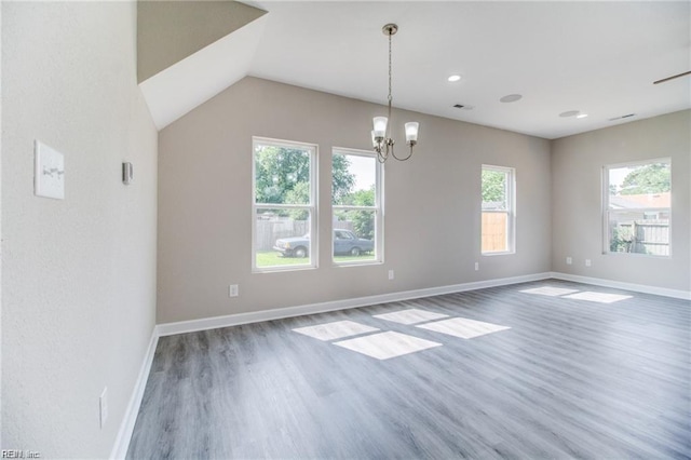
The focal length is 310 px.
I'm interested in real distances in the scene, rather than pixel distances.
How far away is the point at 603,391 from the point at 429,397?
1241 millimetres

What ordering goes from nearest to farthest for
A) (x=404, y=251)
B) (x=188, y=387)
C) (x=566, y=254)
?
(x=188, y=387)
(x=404, y=251)
(x=566, y=254)

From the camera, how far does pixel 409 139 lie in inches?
117

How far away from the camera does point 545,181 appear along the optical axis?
6.36 m

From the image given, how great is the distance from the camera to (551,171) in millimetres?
6438

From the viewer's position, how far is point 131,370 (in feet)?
6.08

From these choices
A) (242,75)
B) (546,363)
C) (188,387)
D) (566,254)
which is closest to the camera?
(188,387)

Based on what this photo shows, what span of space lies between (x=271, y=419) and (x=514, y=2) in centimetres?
339

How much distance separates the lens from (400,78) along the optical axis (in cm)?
361

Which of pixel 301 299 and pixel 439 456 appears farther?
pixel 301 299

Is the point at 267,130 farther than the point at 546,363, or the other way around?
the point at 267,130

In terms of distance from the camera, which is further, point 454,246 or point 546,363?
point 454,246

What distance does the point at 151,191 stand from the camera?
274 centimetres

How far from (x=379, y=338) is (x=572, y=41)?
337 centimetres

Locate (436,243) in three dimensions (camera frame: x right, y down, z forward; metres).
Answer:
(1.48, 0.22, 4.96)

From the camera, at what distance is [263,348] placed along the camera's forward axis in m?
2.87

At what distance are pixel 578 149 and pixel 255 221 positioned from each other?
6301 mm

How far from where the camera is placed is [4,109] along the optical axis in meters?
0.64

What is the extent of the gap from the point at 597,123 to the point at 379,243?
4.53 metres

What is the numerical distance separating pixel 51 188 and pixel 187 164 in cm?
264

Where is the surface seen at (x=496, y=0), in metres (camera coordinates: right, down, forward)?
(1.13, -1.73, 2.30)

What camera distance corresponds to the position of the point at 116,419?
1.50 metres

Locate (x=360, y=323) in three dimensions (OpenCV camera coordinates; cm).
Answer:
(17, 109, 357)
